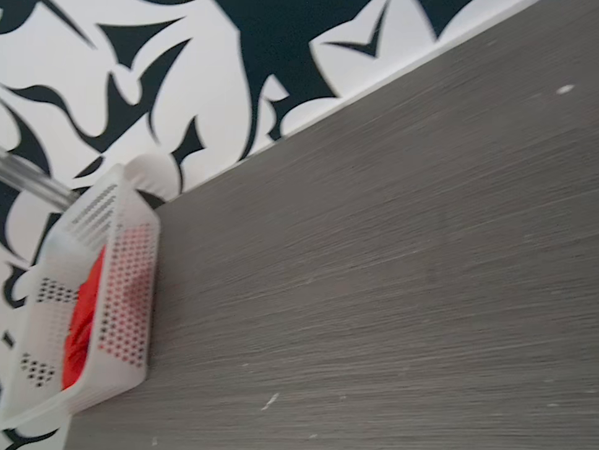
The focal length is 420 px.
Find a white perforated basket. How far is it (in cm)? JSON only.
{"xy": [71, 243], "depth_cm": 77.9}
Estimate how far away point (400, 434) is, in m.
0.321
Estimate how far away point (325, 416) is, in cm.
37.0
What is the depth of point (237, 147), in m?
0.650
